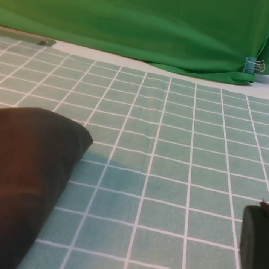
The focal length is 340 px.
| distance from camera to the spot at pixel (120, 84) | 529 mm. |
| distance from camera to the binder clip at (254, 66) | 601 mm. |
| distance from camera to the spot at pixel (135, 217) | 315 mm. |
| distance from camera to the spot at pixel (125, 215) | 315 mm. |
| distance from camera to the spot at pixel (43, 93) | 465 mm. |
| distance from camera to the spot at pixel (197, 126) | 460 mm. |
